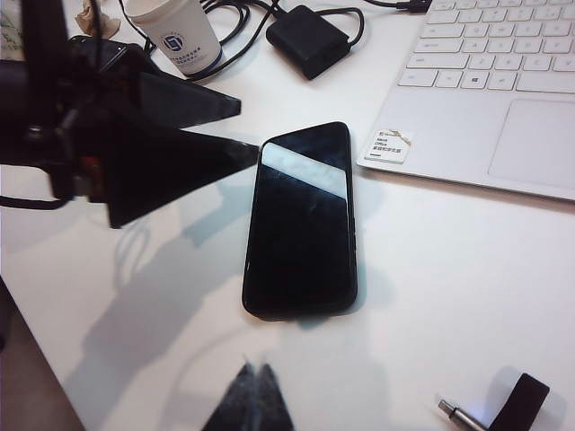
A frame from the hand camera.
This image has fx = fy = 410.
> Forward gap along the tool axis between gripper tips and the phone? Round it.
8 inches
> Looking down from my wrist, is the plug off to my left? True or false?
false
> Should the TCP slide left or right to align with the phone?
right
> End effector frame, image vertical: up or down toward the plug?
down
